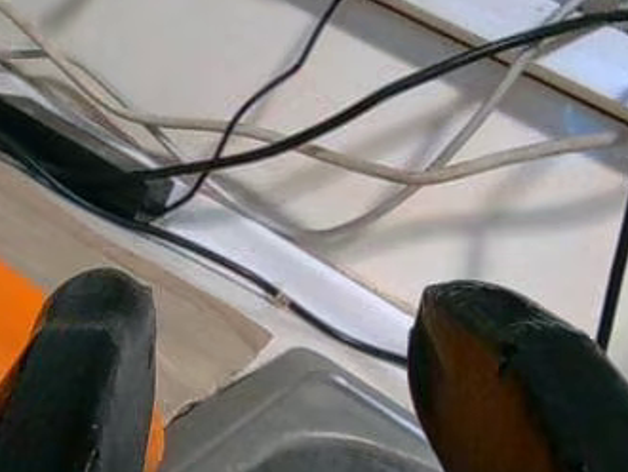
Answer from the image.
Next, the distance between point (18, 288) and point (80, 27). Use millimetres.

337 millimetres

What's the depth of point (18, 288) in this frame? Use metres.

0.277 metres

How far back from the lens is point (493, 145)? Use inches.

19.2 inches

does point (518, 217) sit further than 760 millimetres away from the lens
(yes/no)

no

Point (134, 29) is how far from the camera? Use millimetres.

546 millimetres

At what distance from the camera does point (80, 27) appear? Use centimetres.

55.7 centimetres

